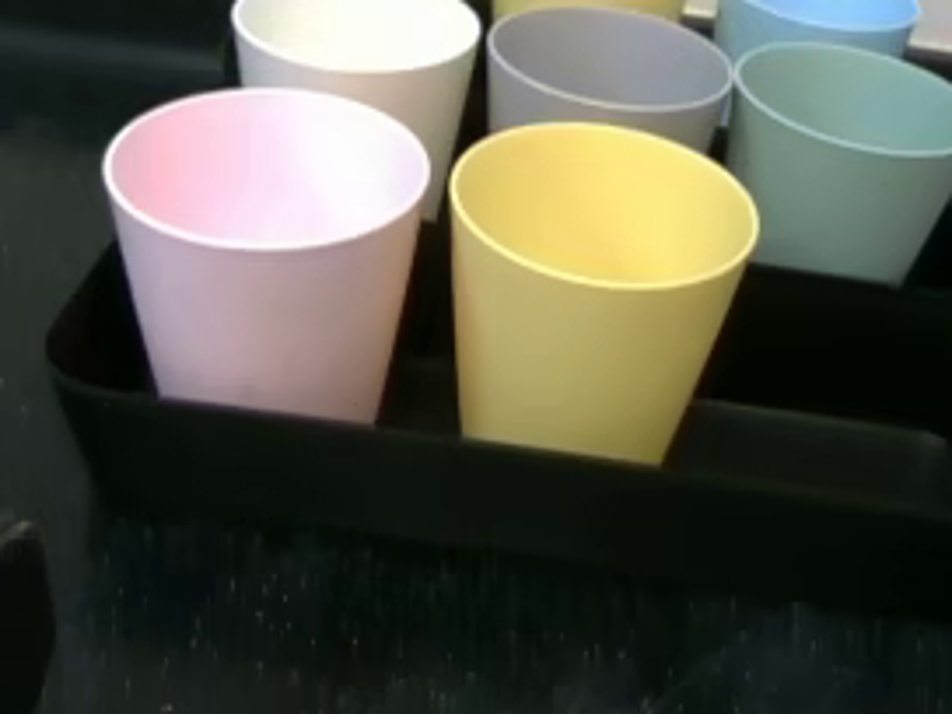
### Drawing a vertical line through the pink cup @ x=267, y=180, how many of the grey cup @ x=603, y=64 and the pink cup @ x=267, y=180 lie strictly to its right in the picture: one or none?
One.

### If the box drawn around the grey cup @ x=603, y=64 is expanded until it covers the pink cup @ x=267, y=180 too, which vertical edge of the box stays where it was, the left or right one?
Right.

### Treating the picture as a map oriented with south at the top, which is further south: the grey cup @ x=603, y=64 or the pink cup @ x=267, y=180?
The grey cup.

